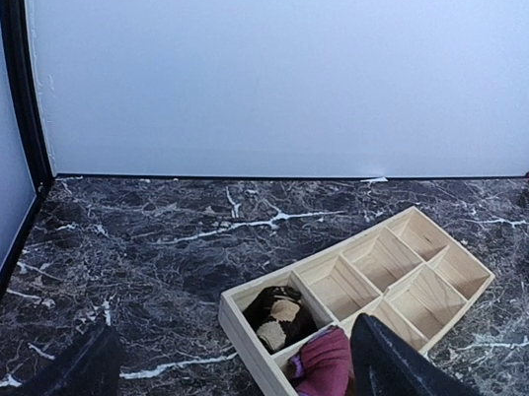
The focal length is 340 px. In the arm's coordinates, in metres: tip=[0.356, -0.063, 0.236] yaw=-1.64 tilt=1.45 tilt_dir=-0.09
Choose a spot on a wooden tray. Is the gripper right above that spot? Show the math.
Wooden tray: at (398, 292)
Spot straight below the gripper: below the picture
Error right in the picture ≈ 0.214 m
Error up in the picture ≈ 0.162 m
Picture right, in the arm's axes = (cos(yaw), sin(yaw)) = (cos(-1.64), sin(-1.64)) = (-0.069, -0.998)
Picture up, in the arm's axes = (-sin(yaw), cos(yaw)) = (0.998, -0.069)
Move = error right * picture right + error up * picture up = 0.214 * (-0.069, -0.998) + 0.162 * (0.998, -0.069) = (0.147, -0.225) m
New position = tip + move = (0.356, -0.063) + (0.147, -0.225) = (0.503, -0.288) m
Length of the move = sqrt(0.147^2 + (-0.225)^2) = 0.269 m
Lined up (within 0.02 m)? 0.269 >= 0.02, so no
